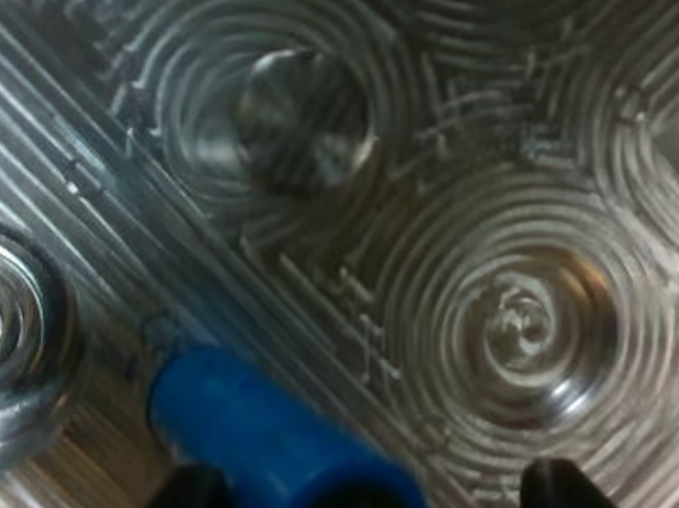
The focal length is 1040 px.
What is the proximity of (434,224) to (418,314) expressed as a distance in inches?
0.59

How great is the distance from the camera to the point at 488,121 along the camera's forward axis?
0.554ft

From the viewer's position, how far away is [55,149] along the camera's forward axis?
15.3 centimetres

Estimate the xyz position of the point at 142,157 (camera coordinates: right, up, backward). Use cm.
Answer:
(-3.0, 1.5, -15.6)

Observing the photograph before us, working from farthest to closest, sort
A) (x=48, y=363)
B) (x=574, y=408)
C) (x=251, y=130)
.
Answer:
1. (x=574, y=408)
2. (x=48, y=363)
3. (x=251, y=130)

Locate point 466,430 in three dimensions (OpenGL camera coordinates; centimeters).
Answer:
(2.1, -3.0, -17.5)

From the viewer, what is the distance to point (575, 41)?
6.72 inches

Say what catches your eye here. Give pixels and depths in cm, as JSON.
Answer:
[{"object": "blue cylinder", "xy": [270, 452], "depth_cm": 11.8}]

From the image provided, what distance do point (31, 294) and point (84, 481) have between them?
0.030 metres

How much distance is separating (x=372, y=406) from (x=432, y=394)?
0.010 metres

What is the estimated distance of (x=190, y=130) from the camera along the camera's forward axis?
15.6 centimetres

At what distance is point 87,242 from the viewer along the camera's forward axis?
6.12 inches

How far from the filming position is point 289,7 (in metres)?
0.158

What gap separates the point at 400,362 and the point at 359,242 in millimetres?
21

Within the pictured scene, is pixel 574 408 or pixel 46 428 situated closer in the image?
pixel 46 428

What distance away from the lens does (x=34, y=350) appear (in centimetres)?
15.8

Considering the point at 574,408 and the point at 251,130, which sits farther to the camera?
the point at 574,408

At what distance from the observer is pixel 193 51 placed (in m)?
0.155
